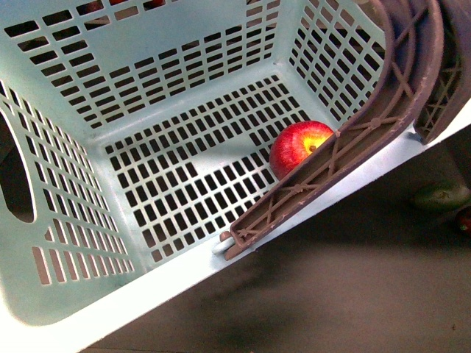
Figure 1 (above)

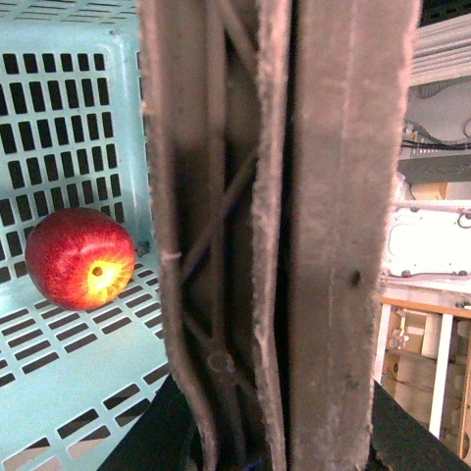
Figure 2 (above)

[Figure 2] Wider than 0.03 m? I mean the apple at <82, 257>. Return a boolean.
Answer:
true
